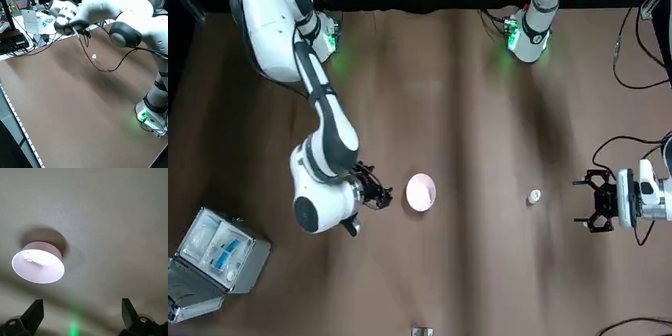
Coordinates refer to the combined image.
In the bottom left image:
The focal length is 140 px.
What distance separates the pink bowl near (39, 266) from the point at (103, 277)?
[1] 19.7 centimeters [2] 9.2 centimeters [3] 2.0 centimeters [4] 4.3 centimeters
1
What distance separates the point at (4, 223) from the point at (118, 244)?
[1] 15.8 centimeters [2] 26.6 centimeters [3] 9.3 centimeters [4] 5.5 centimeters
2
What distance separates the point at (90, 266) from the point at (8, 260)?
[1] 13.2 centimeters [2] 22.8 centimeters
2
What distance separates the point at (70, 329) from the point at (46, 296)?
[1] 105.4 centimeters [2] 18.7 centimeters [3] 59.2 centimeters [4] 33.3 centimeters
4
